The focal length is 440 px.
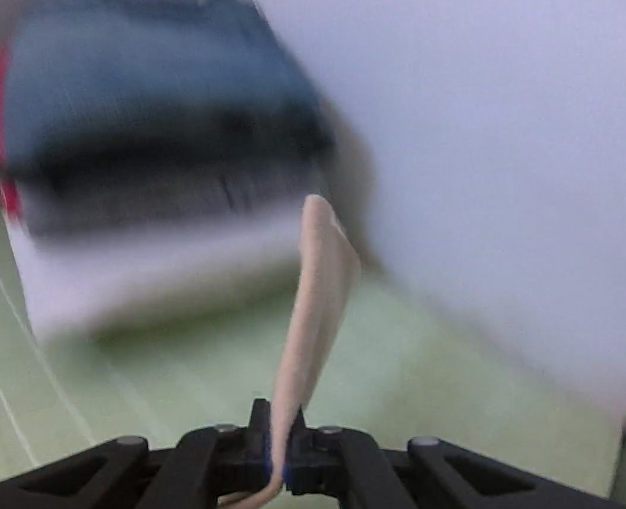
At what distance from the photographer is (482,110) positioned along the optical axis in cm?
30.8

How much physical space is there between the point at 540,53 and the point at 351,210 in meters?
0.229

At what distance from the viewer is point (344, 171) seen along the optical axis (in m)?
0.413

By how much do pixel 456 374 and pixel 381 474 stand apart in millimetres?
265

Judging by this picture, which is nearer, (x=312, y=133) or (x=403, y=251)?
(x=312, y=133)

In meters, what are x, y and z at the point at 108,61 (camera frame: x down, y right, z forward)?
(-0.124, -0.124, 0.236)

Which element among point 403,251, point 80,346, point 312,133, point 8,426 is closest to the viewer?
point 8,426

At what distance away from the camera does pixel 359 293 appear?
38.5 centimetres

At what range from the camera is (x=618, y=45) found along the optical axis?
22.1 cm

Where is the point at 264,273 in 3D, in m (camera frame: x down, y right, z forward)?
(0.013, -0.034, 0.304)

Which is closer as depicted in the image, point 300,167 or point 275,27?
point 300,167

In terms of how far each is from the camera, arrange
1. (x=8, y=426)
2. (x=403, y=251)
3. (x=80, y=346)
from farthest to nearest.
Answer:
(x=403, y=251) > (x=80, y=346) > (x=8, y=426)

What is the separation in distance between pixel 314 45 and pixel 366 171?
0.428 feet

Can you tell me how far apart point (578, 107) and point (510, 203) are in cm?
9.3

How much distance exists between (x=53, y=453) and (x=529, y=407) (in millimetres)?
327

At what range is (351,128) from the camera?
392 millimetres

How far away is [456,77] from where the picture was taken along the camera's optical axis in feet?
1.027

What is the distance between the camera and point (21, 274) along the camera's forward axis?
23.8cm

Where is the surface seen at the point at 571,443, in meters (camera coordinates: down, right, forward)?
(0.132, 0.195, 0.264)

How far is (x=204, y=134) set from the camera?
27.1 centimetres

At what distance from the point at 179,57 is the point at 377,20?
0.561 ft

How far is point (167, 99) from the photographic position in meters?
0.232

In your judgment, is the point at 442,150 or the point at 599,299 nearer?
the point at 599,299
